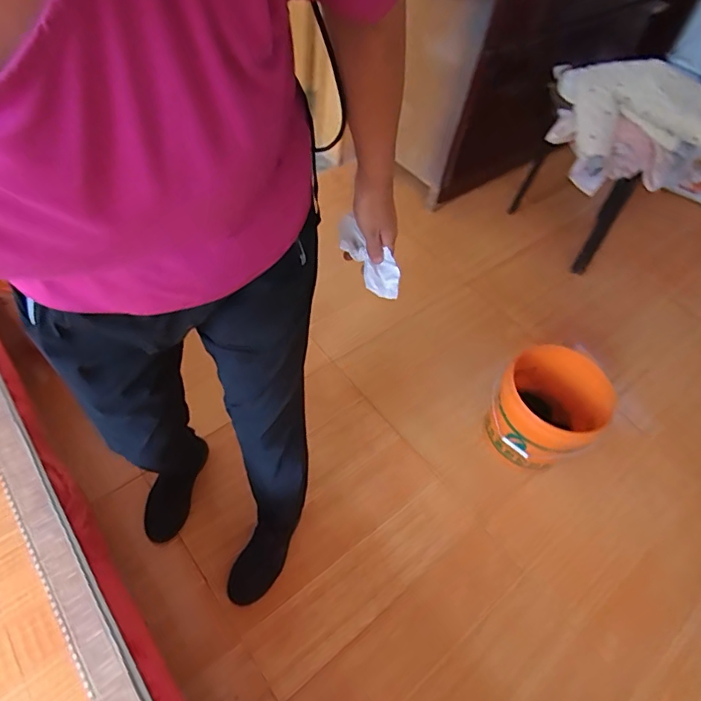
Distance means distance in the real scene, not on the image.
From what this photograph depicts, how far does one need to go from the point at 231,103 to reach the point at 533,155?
6.453 ft

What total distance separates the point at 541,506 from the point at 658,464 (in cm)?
37.6

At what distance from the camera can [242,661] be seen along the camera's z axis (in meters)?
1.014

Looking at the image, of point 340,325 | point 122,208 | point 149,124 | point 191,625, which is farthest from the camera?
point 340,325

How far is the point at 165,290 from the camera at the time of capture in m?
0.507

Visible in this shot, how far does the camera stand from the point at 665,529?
4.190 ft

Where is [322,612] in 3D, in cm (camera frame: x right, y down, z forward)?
(-5.9, 56.3, 106.7)

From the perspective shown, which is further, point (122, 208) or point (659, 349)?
point (659, 349)

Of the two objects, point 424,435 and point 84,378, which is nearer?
point 84,378

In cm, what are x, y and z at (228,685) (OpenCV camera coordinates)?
(-24.4, 66.9, 98.9)

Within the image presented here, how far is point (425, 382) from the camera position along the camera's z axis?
1.549 meters

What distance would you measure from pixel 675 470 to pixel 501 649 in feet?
2.309

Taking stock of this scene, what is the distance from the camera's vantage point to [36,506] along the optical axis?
732mm

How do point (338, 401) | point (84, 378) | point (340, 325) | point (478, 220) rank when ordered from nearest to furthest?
point (84, 378), point (338, 401), point (340, 325), point (478, 220)

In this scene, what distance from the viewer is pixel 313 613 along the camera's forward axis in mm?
1068

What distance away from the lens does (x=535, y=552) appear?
1218mm

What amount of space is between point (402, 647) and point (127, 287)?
0.998m

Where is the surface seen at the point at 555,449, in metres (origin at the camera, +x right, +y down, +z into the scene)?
(0.473, 0.229, 1.158)

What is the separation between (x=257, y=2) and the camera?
0.229 m

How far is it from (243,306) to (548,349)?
94.5 cm

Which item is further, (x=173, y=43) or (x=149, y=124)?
(x=149, y=124)

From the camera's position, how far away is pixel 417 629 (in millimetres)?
1122

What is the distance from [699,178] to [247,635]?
7.584 ft
